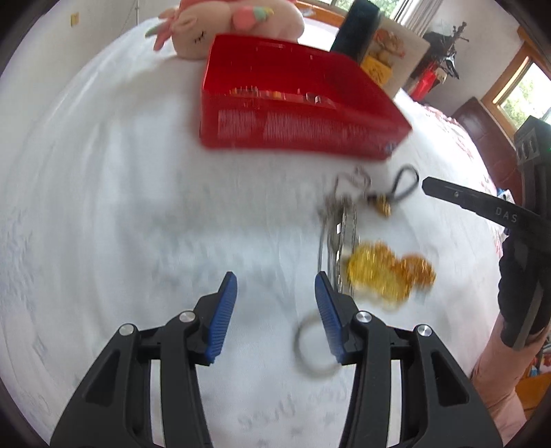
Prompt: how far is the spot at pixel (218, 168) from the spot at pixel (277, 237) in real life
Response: About 8.6 cm

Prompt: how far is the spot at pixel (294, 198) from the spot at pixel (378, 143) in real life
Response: About 13.5 cm

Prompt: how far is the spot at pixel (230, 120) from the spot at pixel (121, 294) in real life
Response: About 17.1 cm

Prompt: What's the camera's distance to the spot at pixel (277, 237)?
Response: About 17.4 cm

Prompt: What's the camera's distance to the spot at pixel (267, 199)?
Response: About 18.8 cm

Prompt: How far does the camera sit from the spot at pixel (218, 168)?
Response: About 18.9 cm

